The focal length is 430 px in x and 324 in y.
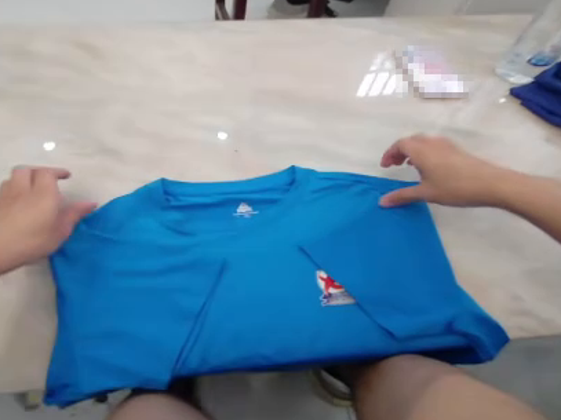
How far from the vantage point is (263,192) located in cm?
49.9

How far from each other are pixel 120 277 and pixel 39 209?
0.397ft

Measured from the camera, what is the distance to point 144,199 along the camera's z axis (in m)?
0.474

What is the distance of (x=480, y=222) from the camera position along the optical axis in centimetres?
52.2

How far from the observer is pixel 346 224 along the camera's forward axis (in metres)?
0.493

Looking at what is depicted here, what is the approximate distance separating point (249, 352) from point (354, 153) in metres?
0.342

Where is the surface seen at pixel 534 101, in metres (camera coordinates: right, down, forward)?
(0.366, -0.213, 0.651)

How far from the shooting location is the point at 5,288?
39.9cm

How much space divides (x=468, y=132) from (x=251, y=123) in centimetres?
31.8

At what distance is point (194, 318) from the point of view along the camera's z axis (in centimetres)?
41.4

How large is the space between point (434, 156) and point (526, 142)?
0.281 meters

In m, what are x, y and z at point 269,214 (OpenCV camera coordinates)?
(-0.015, 0.005, 0.487)

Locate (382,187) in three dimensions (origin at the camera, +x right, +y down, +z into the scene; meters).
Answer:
(0.119, -0.038, 0.526)

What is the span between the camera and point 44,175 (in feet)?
1.307

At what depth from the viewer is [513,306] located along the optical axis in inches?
18.75

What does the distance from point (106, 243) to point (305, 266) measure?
20.9cm

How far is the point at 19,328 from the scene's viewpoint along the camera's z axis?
0.384 metres
